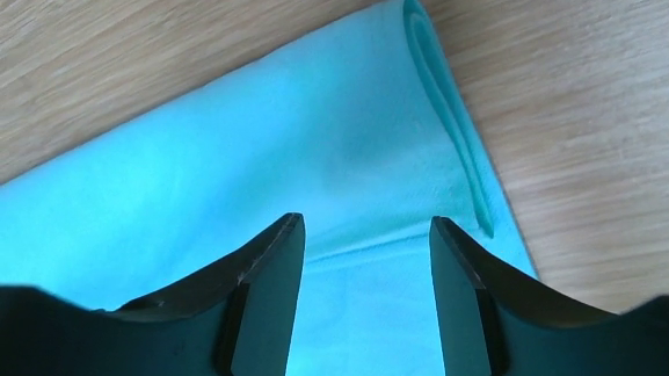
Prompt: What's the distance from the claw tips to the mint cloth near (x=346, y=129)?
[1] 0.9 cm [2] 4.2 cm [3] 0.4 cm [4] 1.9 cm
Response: 2

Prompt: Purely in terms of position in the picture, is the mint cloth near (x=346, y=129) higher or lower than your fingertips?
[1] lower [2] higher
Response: 2

